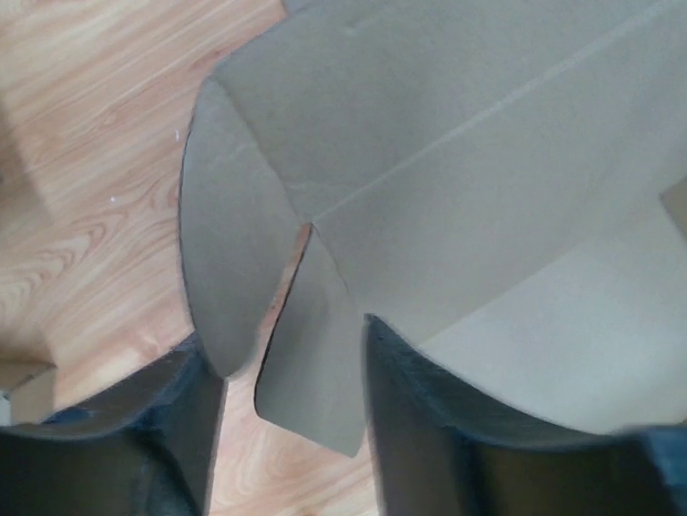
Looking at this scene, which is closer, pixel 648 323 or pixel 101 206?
pixel 101 206

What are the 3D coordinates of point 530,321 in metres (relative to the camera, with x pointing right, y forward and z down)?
(0.138, 0.368, 0.047)

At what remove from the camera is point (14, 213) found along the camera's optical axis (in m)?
0.317

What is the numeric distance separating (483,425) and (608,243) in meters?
0.349

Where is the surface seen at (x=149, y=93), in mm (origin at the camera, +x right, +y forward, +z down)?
(-137, 327, -116)

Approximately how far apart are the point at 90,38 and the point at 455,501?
368 millimetres

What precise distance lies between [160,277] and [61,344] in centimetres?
8.6

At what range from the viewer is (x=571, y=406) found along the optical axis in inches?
14.86

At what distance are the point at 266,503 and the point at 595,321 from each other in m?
0.284

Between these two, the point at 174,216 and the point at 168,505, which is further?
the point at 174,216

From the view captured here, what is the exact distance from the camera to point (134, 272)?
0.332 m

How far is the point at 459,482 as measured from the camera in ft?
0.207

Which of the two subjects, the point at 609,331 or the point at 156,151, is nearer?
the point at 156,151

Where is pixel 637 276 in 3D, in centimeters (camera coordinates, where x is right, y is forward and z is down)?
(21.9, 37.7, 1.4)

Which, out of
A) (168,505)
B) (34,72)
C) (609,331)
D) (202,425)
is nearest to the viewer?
(168,505)

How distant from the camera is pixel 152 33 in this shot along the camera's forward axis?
0.325m

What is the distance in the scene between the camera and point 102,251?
0.327 m

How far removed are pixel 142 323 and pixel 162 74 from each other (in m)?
0.177

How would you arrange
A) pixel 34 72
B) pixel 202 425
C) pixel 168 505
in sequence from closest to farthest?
pixel 168 505, pixel 202 425, pixel 34 72

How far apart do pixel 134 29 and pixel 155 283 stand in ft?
0.586

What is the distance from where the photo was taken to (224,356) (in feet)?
0.406

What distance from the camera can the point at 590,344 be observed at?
37.6 centimetres

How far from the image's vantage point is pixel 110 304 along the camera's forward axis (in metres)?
0.330
